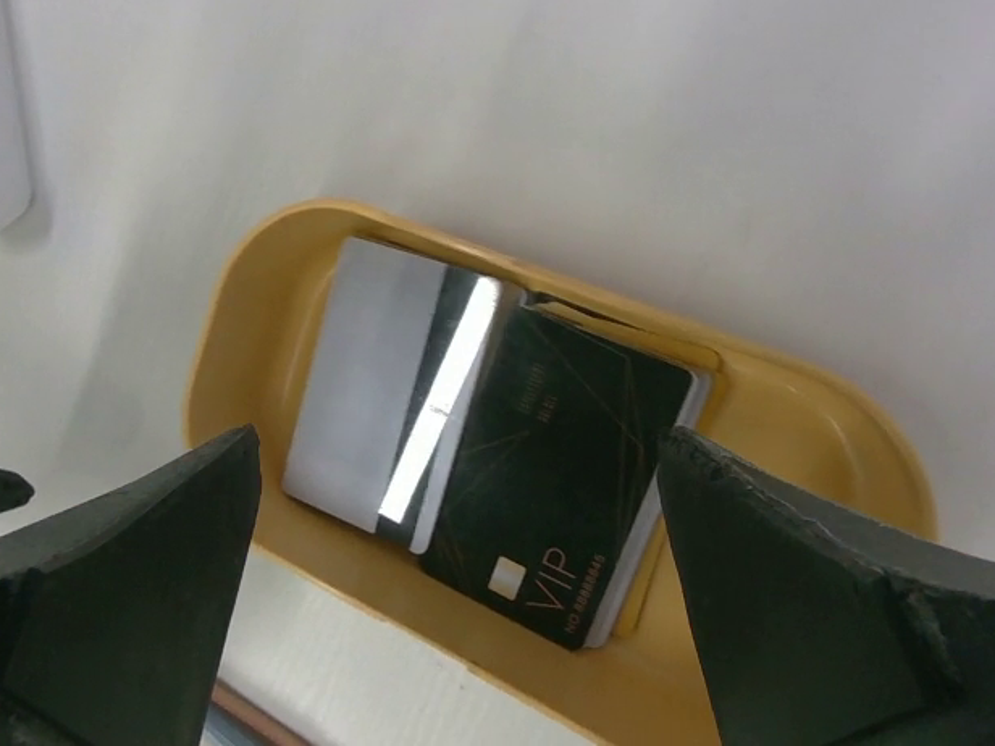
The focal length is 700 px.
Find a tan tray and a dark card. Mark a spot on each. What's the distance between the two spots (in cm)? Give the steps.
Tan tray: pixel (792, 419), depth ≈ 18.1 cm
Dark card: pixel (579, 399), depth ≈ 19.4 cm
Difference in the image plane ≈ 5.4 cm
Depth difference = 19.4 - 18.1 = 1.3 cm
Distance = √(difference in the image plane² + depth difference²) = √(5.4² + 1.3²) = 5.6 cm
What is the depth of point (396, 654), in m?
0.23
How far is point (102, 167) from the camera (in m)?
0.27
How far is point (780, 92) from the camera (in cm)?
18.6
